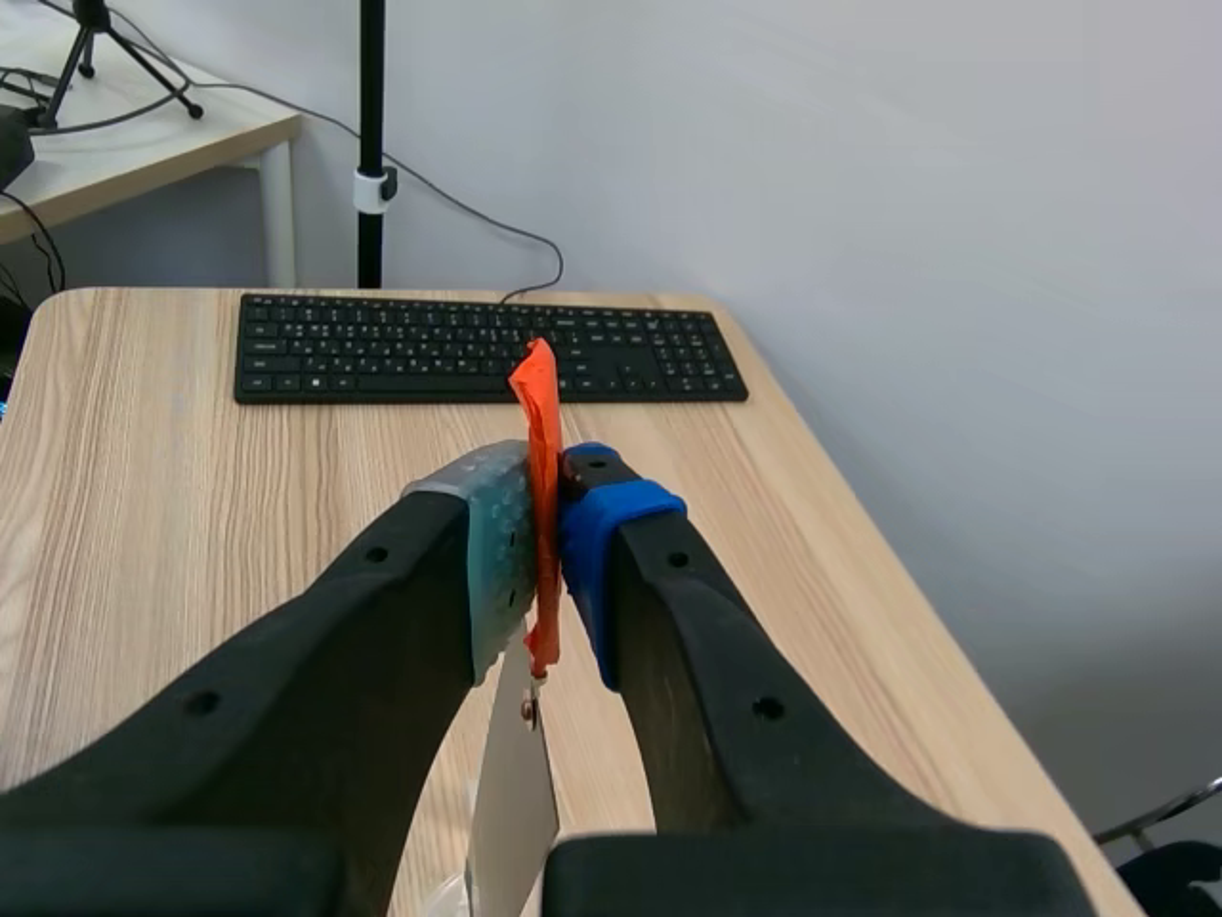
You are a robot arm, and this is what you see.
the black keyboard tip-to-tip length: 40.6 cm.
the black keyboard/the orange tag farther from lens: The black keyboard.
